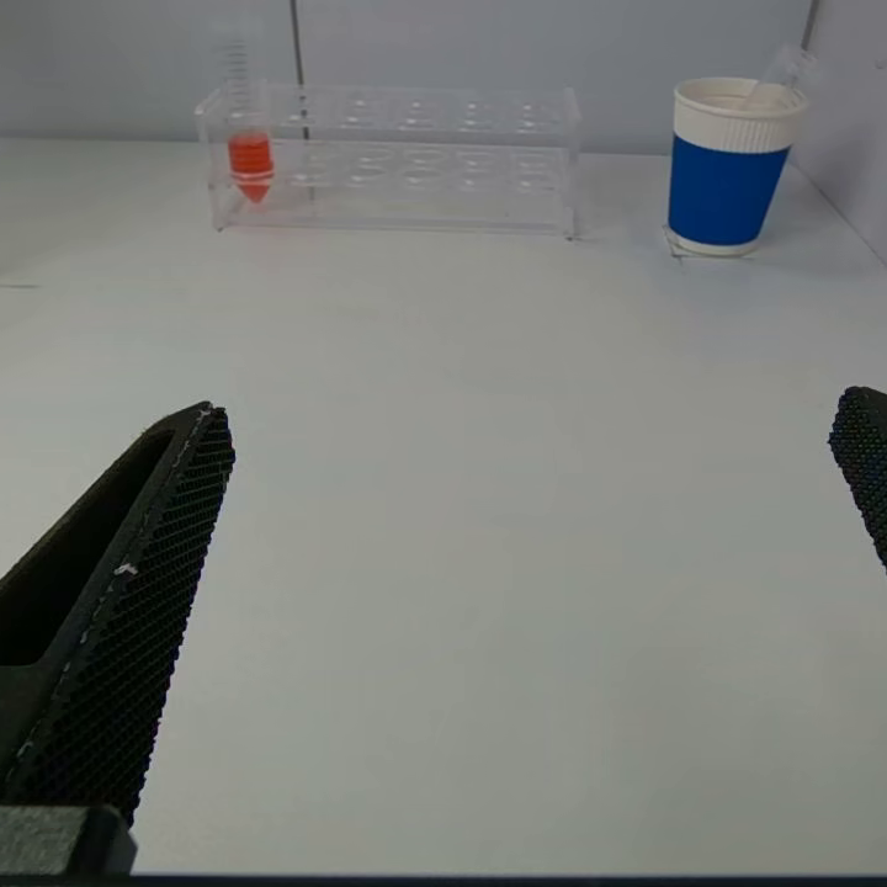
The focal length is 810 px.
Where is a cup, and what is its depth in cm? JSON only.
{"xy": [729, 137], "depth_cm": 45.3}
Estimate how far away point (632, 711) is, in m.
0.247
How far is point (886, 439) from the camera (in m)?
0.110
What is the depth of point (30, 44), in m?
0.631
